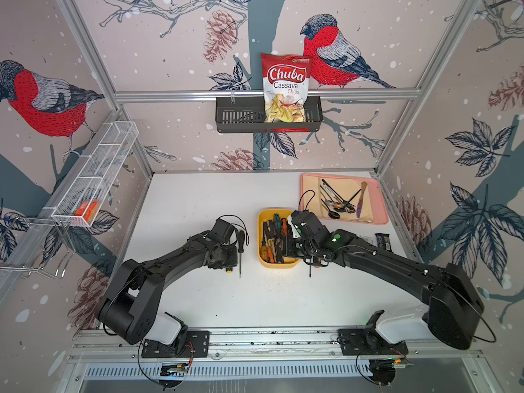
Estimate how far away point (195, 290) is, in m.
0.855
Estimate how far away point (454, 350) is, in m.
0.440
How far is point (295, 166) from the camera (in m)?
1.261
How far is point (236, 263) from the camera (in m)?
0.796
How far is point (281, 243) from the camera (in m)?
0.785
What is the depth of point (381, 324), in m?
0.626
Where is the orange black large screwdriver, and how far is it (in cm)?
(318, 267), 89.3 cm
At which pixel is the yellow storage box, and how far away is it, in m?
(273, 224), 0.996 m
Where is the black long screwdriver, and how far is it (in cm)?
(241, 240), 94.9 cm
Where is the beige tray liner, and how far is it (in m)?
(330, 197), 1.113 m
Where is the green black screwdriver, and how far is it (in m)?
(277, 229), 0.980 m
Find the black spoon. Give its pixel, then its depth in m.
(332, 215), 1.037 m
